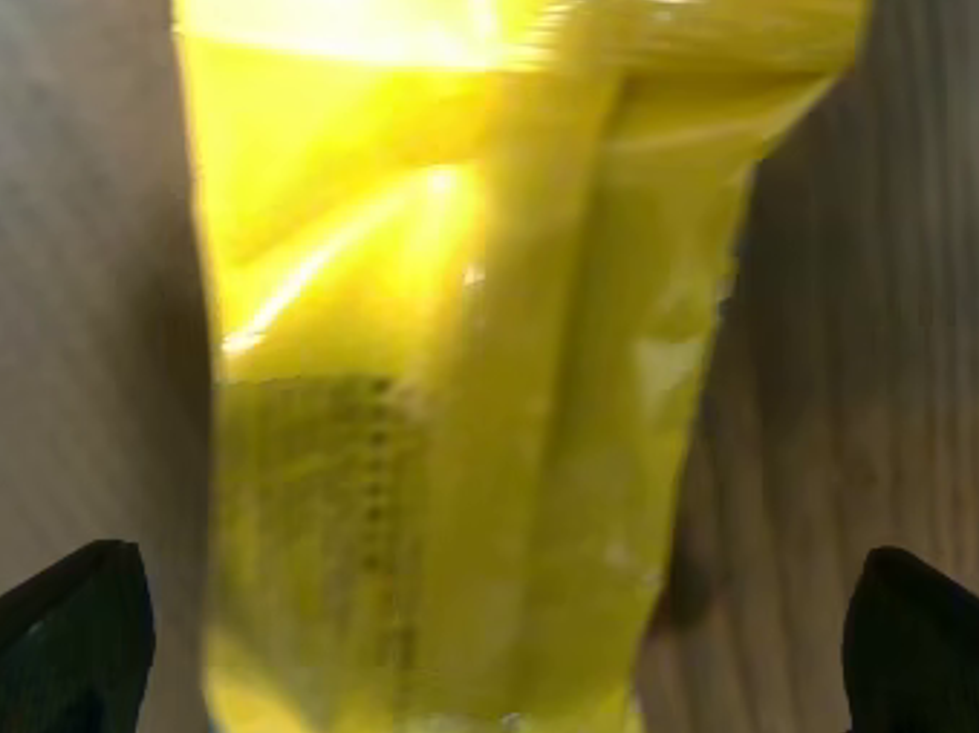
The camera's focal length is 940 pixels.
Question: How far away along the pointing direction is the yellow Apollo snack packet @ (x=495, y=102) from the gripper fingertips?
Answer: 1.0 centimeters

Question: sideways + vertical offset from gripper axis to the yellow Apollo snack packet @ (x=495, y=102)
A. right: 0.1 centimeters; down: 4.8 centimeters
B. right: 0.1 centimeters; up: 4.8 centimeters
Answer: B

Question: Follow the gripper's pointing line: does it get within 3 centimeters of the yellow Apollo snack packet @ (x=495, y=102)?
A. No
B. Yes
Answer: A

